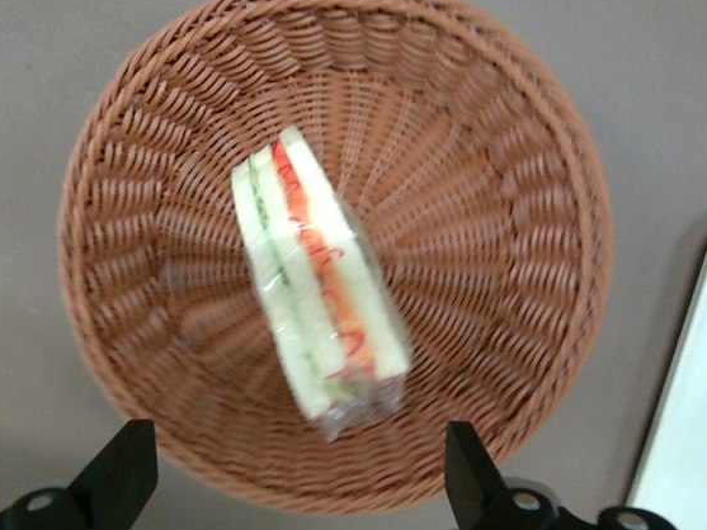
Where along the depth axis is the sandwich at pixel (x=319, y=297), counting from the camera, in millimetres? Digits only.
214
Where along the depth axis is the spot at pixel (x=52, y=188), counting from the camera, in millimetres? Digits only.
304
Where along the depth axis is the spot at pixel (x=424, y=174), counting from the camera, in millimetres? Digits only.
291
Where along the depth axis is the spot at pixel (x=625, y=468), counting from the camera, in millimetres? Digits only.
343
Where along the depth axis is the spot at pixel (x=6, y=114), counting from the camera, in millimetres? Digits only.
296
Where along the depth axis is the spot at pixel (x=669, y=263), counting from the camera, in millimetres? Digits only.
317
